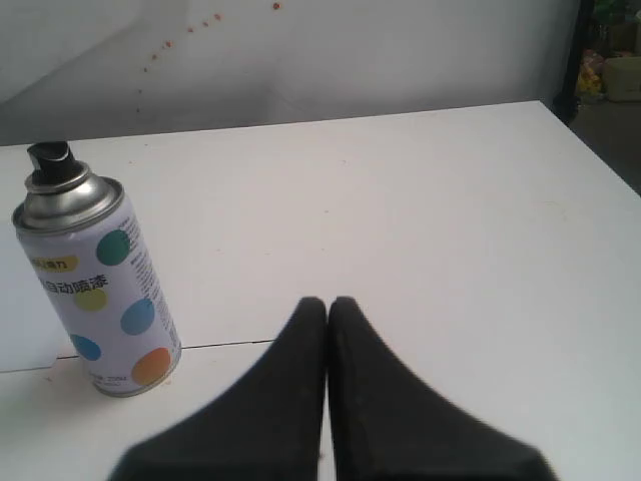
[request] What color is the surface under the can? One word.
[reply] White
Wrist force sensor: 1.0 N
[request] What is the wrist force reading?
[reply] 1.0 N
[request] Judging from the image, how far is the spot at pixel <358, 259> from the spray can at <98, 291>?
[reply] About 22 cm.
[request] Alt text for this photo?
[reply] A spray can with colorful dots stands at the left of a plain white surface.
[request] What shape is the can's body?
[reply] The can's body is a cylinder.
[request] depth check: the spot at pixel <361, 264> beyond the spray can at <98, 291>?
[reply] Yep.
